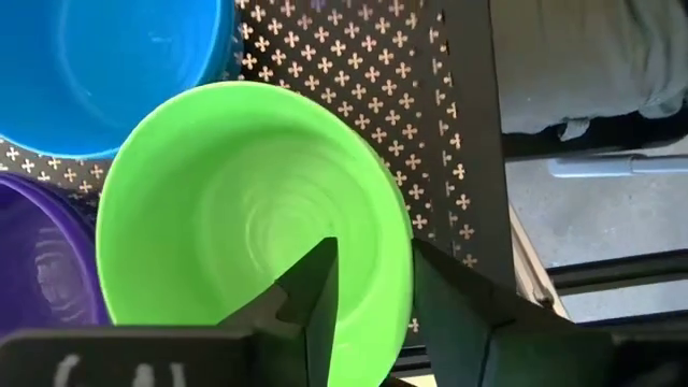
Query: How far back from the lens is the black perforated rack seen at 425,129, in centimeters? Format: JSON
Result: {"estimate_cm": 18.9}
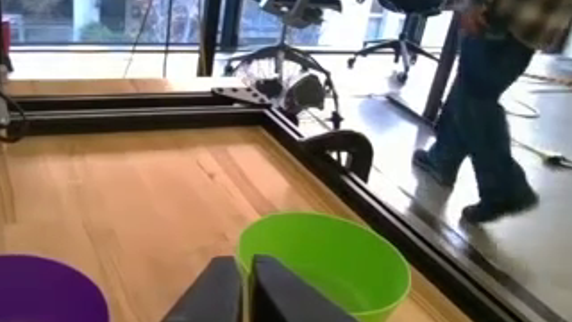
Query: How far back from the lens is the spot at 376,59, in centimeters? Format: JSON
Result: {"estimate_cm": 445.6}
